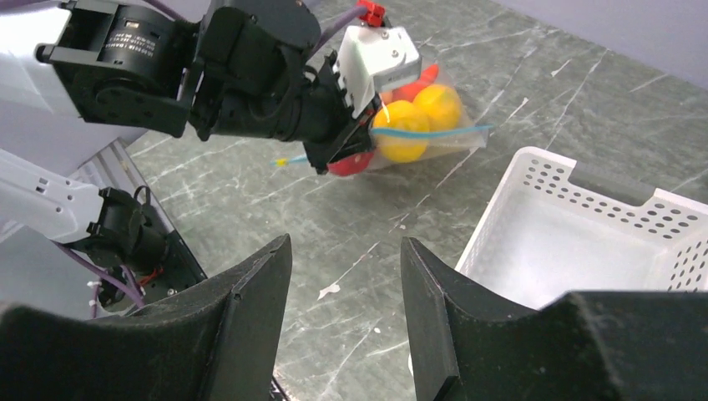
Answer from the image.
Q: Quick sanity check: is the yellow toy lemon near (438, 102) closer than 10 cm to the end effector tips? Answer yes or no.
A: no
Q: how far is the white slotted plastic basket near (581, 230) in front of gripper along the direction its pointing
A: 18.4 cm
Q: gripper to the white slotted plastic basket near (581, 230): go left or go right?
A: right
